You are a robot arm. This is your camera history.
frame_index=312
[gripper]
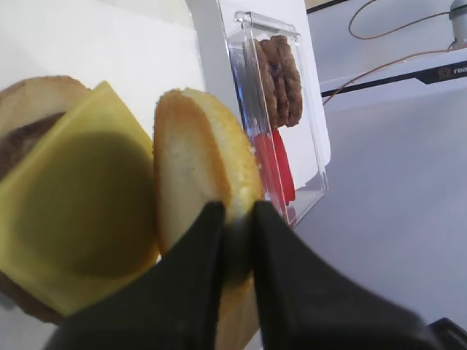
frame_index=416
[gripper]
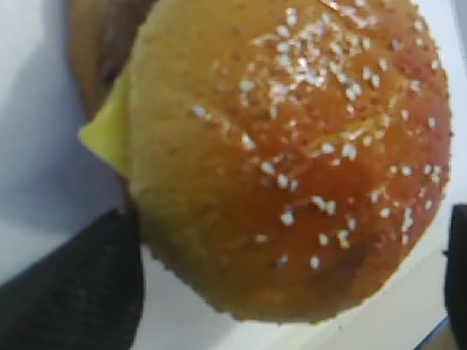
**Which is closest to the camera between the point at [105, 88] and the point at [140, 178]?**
The point at [140, 178] is the nearer one.

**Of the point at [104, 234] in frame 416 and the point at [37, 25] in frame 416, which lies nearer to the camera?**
The point at [104, 234] in frame 416 is nearer the lens.

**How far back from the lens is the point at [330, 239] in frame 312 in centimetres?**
Depth: 177.9 centimeters.

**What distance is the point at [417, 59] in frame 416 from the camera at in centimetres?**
It's 11.3 centimeters away.

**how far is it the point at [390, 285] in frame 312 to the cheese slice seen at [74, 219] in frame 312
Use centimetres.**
About 186.2 centimeters, straight-line.

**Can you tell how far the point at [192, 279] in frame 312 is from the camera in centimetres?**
It's 7.2 centimeters away.

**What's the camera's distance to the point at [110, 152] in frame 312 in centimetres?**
16.6 centimeters or so.

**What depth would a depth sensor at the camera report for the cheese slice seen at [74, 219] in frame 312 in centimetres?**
14.7 centimeters, roughly.

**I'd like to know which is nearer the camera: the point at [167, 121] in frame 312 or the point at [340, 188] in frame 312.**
The point at [167, 121] in frame 312 is closer.

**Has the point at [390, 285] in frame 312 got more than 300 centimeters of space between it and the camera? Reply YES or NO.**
NO

